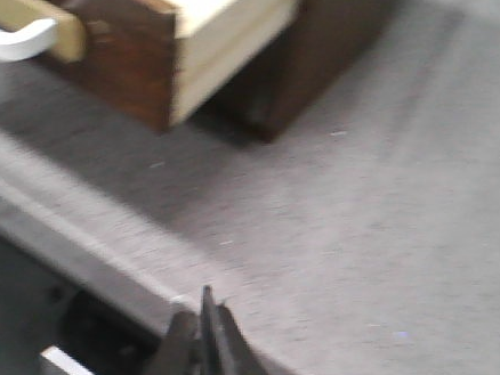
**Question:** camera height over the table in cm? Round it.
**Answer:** 32 centimetres.

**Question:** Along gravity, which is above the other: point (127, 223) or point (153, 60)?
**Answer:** Point (153, 60).

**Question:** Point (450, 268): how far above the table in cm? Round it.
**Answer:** 0 centimetres.

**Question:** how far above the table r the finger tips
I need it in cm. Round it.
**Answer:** 21 centimetres.

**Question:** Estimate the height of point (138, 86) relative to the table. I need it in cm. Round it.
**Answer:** 13 centimetres.

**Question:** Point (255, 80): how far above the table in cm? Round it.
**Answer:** 6 centimetres.

